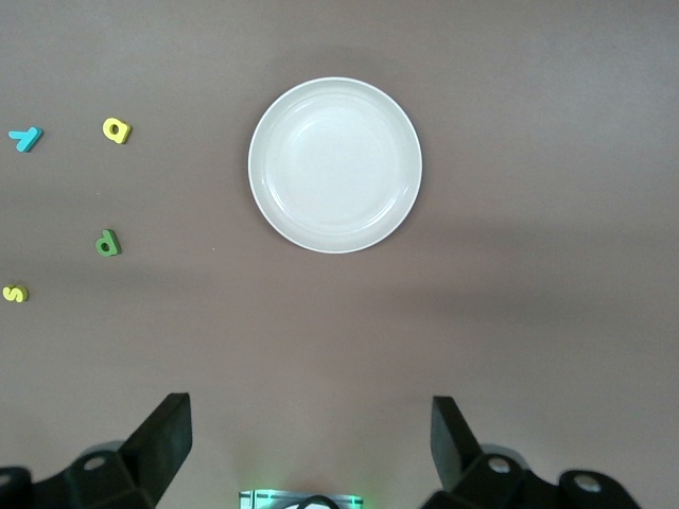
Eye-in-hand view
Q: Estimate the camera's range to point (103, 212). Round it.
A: 20in
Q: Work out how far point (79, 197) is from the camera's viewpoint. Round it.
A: 20in
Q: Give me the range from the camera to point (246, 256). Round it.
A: 21in
